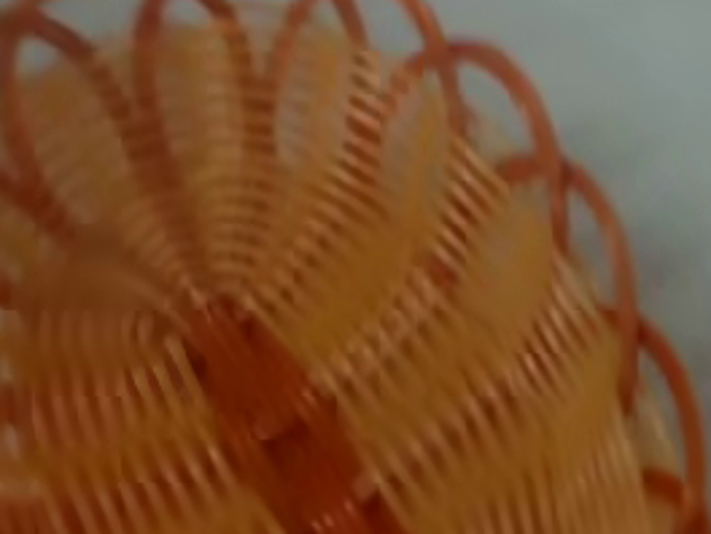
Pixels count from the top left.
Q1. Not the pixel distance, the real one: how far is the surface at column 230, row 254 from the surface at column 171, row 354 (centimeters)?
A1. 2.1

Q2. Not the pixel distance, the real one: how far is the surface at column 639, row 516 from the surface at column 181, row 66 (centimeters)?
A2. 12.2

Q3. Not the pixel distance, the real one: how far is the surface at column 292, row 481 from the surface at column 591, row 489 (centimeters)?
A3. 5.5

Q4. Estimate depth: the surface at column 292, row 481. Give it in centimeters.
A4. 27.0

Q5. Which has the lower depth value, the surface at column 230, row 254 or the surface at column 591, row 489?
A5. surface at column 591, row 489

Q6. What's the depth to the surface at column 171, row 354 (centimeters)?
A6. 28.8

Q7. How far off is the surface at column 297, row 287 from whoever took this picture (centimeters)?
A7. 28.8

